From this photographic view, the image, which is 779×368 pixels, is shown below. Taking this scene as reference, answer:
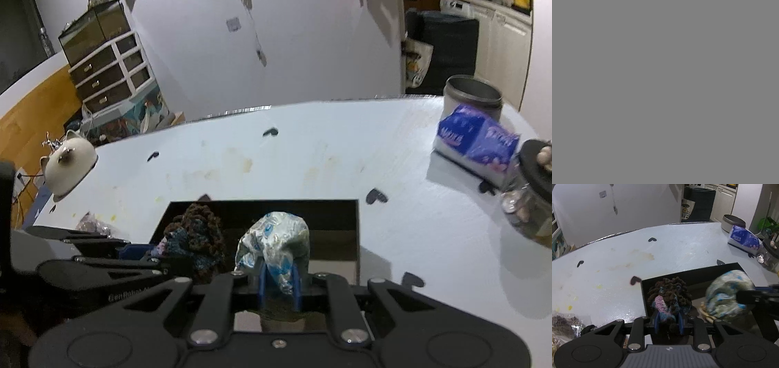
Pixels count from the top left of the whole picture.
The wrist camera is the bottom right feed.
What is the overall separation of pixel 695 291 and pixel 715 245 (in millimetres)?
216

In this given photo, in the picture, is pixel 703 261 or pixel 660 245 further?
pixel 660 245

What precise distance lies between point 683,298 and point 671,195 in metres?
1.027

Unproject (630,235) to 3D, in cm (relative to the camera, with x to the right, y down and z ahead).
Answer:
(-12.9, -14.7, 39.8)

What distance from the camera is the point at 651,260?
1.026 feet

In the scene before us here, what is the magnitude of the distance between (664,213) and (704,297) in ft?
3.208

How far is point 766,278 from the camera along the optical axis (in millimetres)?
275

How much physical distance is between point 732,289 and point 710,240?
282 mm

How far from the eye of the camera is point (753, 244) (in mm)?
319

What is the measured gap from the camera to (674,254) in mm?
327

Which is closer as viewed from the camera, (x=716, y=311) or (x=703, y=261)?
(x=716, y=311)

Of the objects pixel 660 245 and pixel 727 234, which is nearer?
pixel 660 245

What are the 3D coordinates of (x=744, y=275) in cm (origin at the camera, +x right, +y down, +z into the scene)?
(11.5, -0.3, 14.5)

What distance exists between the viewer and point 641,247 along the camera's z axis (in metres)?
0.351

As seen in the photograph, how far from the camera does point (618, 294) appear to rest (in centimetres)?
24.4

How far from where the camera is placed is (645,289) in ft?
0.588

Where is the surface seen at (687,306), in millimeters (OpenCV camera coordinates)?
(30, 41, 154)

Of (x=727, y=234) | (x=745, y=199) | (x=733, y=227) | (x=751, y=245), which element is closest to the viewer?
(x=751, y=245)

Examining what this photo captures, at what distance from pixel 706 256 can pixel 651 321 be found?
279 millimetres

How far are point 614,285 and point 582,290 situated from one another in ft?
0.319

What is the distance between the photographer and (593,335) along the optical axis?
61mm

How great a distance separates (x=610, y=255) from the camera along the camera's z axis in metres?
0.330

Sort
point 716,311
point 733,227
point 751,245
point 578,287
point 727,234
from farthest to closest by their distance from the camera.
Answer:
point 727,234 → point 733,227 → point 751,245 → point 578,287 → point 716,311
